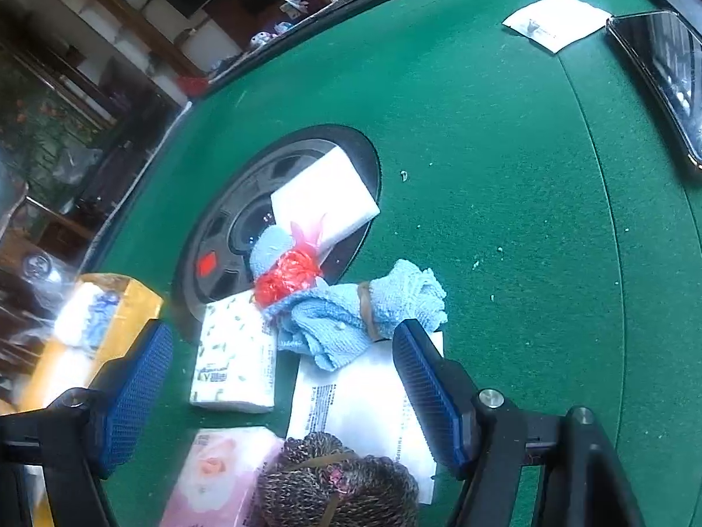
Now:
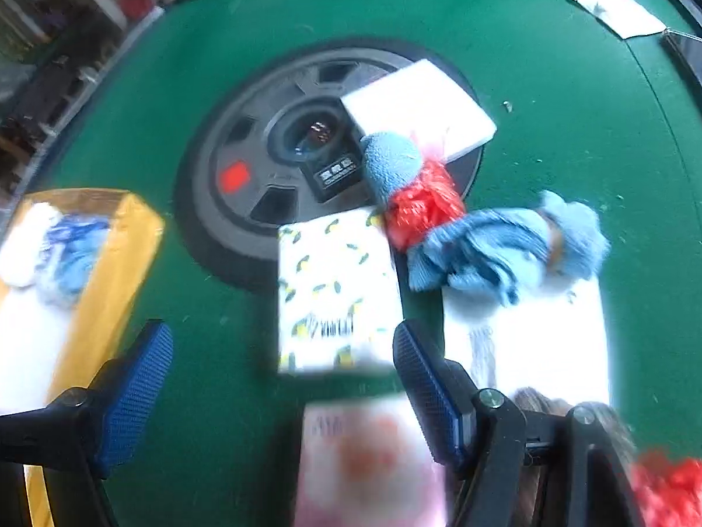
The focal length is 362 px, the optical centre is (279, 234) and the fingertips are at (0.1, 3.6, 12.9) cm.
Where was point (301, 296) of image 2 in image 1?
[206, 352]
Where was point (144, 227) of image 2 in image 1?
[146, 303]
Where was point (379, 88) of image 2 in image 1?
[296, 182]
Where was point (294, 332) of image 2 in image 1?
[198, 378]
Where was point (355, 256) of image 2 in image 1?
[238, 325]
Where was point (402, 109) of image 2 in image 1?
[307, 199]
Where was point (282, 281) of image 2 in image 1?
[200, 342]
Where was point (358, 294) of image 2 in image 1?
[233, 352]
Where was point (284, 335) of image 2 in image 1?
[194, 379]
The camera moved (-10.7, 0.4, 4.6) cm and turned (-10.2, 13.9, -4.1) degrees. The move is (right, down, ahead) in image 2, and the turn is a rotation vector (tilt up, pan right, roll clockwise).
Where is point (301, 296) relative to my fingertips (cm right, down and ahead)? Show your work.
Same point in image 1: (206, 352)
Lens distortion: small
Without the rotation = (206, 352) rotated by (10.2, -13.9, 4.1) degrees = (106, 282)
Shift in x = 106 - 301 = -195 px
Pixels from centre = 106 - 279 = -173 px
Depth = (focal length · move right - pixels from centre · move ahead) / shift = (362 · (-10.7) - (-173) · 4.6) / (-195) = (-3873.4 - (-795.8)) / (-195) = -3077.6 / (-195) = 15.8 cm
Right of the camera = (x - centre x) · depth / focal length = (301 - 279) · 15.8 / 362 = 1.0 cm
Down from the camera = (y - centre y) · depth / focal length = (296 - 234) · 15.8 / 362 = 2.7 cm
Offset = (right, down, depth) - fingertips = (1.0, 2.7, 15.8) - (0.1, 3.6, 12.9) = (0.9, -0.9, 2.9) cm
Between the fingers? no
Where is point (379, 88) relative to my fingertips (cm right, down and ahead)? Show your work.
Same point in image 1: (296, 182)
Lens distortion: noticeable, but triangulation still works here
Without the rotation = (296, 182) rotated by (10.2, -13.9, 4.1) degrees = (212, 110)
Shift in x = 212 - 379 = -167 px
Pixels from centre = 212 - 279 = -67 px
Depth = (focal length · move right - pixels from centre · move ahead) / shift = (362 · (-10.7) - (-67) · 4.6) / (-167) = (-3873.4 - (-308.2)) / (-167) = -3565.2 / (-167) = 21.3 cm
Right of the camera ≈ 6.5 cm
Down from the camera ≈ -9.4 cm
Offset = (right, down, depth) - fingertips = (6.5, -9.4, 21.3) - (0.1, 3.6, 12.9) = (6.4, -13.0, 8.4) cm
Between the fingers? no
